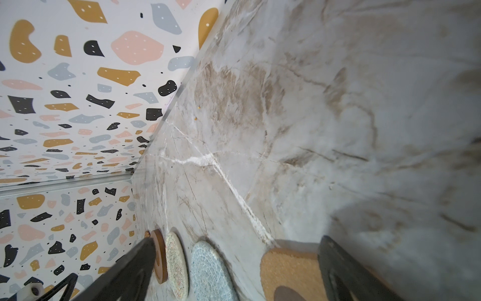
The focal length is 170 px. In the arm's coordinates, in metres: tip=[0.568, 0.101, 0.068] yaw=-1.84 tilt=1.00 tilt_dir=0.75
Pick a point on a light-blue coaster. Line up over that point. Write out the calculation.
Light-blue coaster: pixel (209, 273)
Spot straight below the gripper: (285, 222)
Offset right in the picture: about -0.105 m
Offset up in the picture: about -0.090 m
Picture right, in the arm's axes = (cos(yaw), sin(yaw)) = (cos(-1.84), sin(-1.84)) = (-0.266, -0.964)
Picture up, in the arm's axes = (-sin(yaw), cos(yaw)) = (0.964, -0.266)
Move = offset right * picture right + offset up * picture up = -0.105 * (-0.266, -0.964) + (-0.090) * (0.964, -0.266) = (-0.059, 0.125) m
New position = tip + move = (0.568, 0.101) + (-0.059, 0.125) = (0.509, 0.226) m
Distance to move = sqrt((-0.059)^2 + 0.125^2) = 0.138 m
Already lined up (within 0.02 m)? 0.138 >= 0.02, so no
